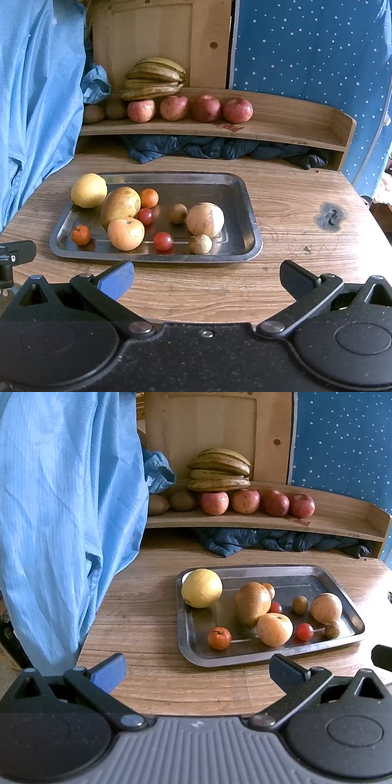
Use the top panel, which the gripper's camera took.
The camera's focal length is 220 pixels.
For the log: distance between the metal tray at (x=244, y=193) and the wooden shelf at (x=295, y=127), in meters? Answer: 0.261m
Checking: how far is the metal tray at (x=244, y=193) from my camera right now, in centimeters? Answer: 37.1cm
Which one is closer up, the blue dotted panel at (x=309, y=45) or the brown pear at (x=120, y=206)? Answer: the brown pear
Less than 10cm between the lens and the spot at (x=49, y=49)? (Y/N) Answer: N
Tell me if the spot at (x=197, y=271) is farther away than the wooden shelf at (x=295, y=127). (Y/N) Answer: N
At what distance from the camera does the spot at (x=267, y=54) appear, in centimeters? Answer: 42.9cm
